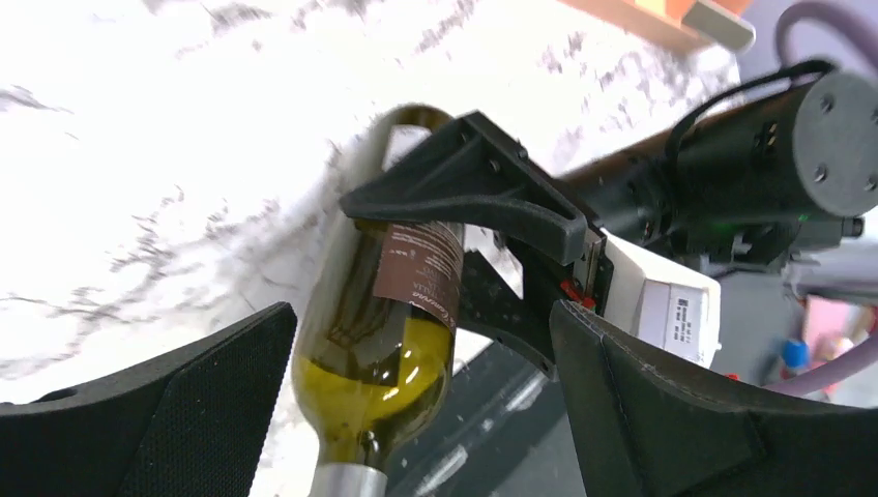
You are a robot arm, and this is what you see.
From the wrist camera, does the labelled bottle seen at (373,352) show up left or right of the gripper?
Left, I think.

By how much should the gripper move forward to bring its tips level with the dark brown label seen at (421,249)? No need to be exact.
About 0.06 m along the axis.

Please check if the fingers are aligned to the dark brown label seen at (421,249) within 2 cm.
no

